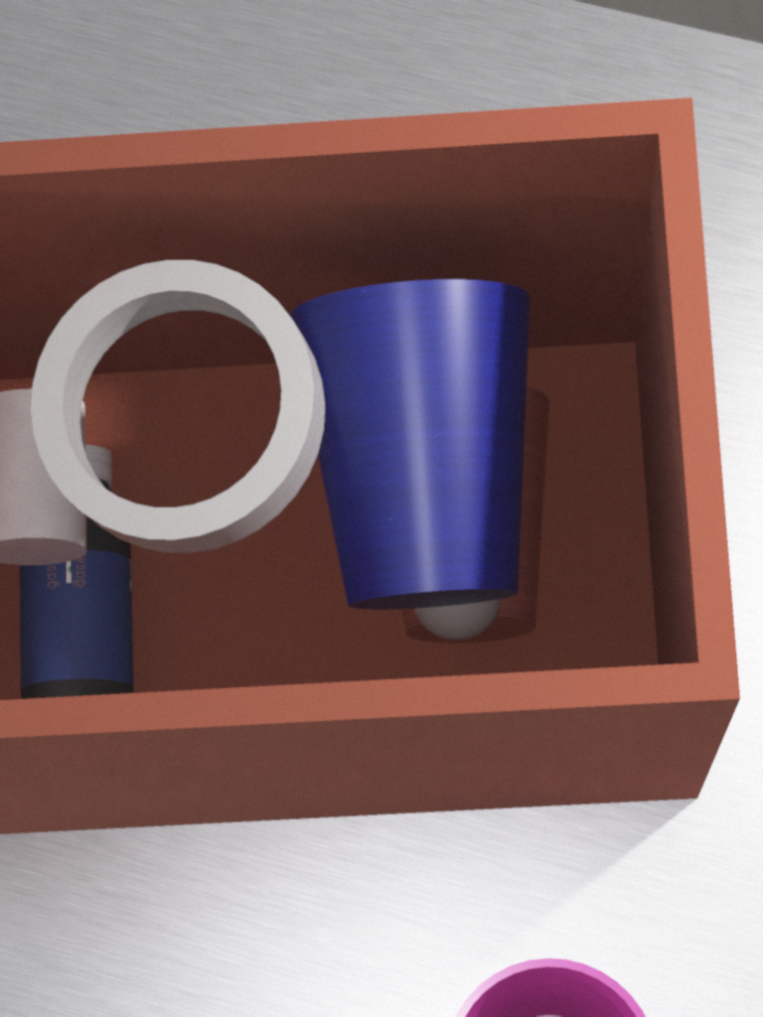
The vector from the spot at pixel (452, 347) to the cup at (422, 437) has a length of 0.03 m.
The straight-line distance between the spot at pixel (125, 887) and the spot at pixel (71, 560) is 0.13 m.
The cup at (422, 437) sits 0.86 m from the camera.
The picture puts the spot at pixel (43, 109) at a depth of 1.08 m.
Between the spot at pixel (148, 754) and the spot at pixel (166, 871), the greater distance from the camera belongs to the spot at pixel (166, 871).
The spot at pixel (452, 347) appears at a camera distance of 0.86 m.
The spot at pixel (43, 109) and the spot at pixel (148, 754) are 0.36 m apart.
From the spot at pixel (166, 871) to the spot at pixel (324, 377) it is 0.23 m.
